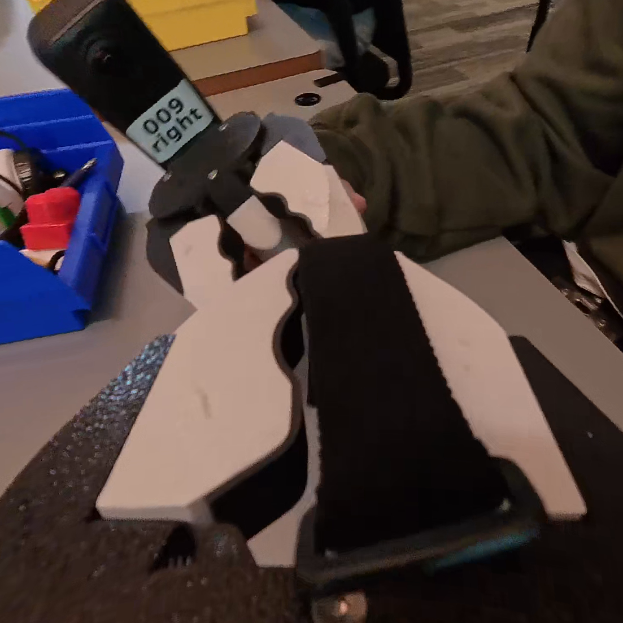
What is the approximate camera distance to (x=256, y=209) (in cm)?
22.5

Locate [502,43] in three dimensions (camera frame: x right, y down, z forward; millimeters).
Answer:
(1021, -1434, 2310)

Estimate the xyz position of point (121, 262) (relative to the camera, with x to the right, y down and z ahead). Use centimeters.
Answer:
(-16.8, -4.4, 41.6)

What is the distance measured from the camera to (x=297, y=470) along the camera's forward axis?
7.7 cm

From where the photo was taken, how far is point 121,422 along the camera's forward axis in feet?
0.254

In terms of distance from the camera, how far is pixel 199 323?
0.326 feet

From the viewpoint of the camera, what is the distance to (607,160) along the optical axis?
0.339 metres

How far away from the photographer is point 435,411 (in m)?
0.066

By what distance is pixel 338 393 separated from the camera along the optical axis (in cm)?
7.2

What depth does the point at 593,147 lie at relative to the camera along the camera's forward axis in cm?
33.7

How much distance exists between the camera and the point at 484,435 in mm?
72

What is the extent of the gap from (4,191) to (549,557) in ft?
1.457

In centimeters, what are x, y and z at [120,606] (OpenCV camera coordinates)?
(-2.0, 3.2, 5.2)
